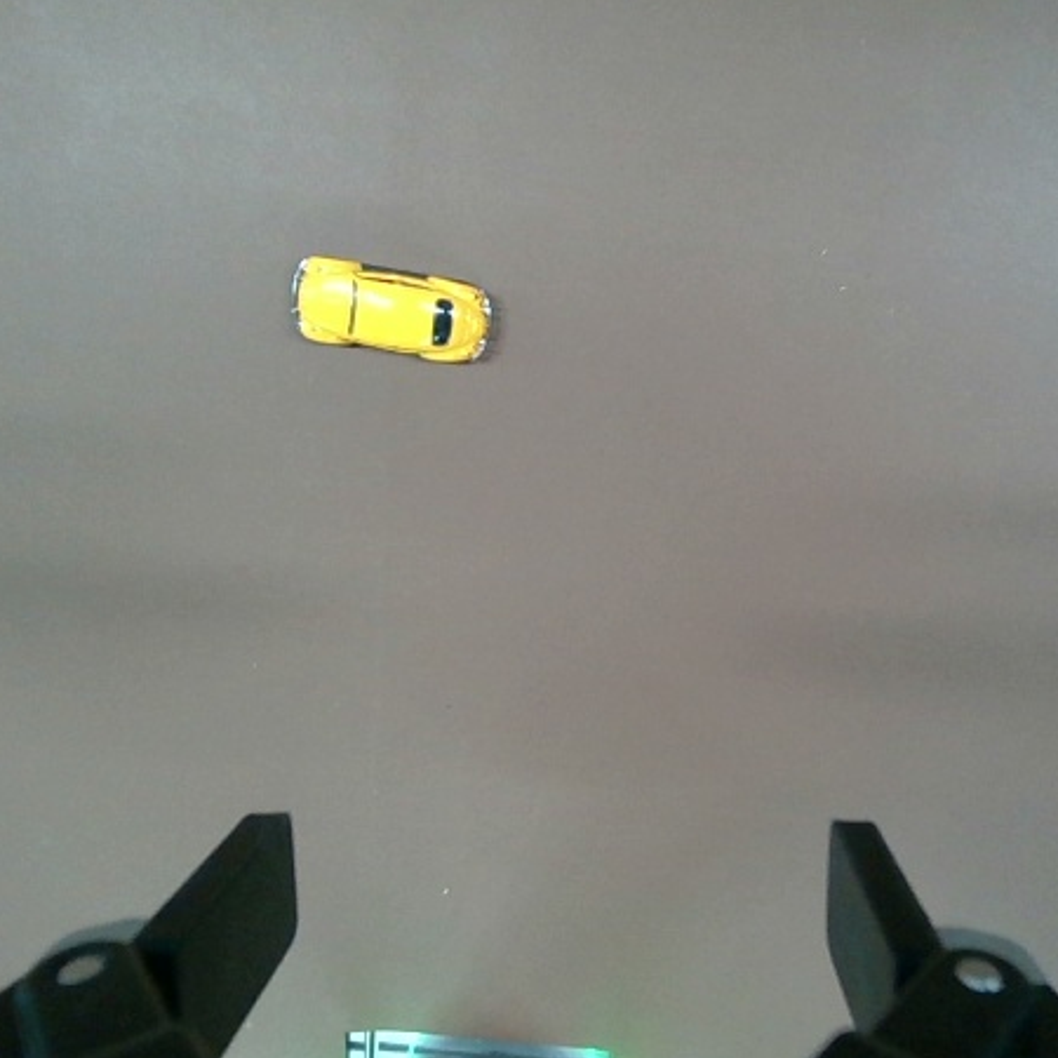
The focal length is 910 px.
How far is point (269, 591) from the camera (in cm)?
57.8
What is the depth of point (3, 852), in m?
0.63
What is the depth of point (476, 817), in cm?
62.0
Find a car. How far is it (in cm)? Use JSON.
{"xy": [349, 304], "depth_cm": 49.7}
